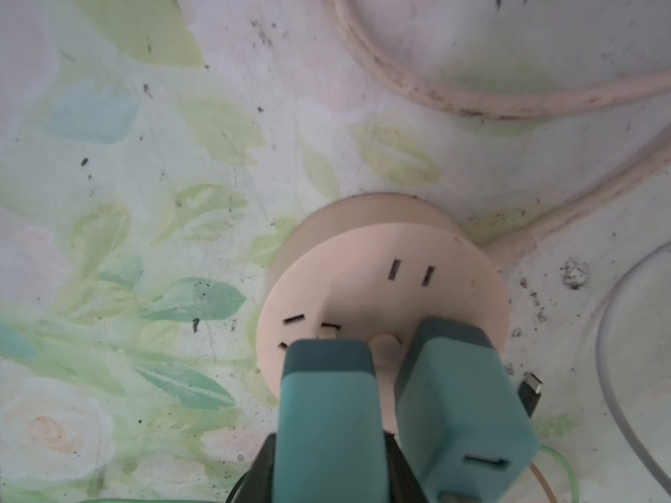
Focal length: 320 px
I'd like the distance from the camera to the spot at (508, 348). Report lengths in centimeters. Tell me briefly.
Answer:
Along the camera's viewing axis, the spot at (508, 348) is 17.0 centimeters out.
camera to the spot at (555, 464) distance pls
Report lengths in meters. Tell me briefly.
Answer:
In camera coordinates, the spot at (555, 464) has a depth of 0.219 meters.
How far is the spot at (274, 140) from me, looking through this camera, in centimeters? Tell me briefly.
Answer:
In camera coordinates, the spot at (274, 140) has a depth of 12.0 centimeters.
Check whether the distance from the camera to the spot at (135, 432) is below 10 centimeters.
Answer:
No
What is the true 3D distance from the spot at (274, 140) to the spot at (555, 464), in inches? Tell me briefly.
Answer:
The spot at (274, 140) and the spot at (555, 464) sit about 10.5 inches from each other.
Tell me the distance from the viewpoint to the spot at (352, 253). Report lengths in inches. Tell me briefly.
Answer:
In this image, the depth of the spot at (352, 253) is roughly 4.3 inches.
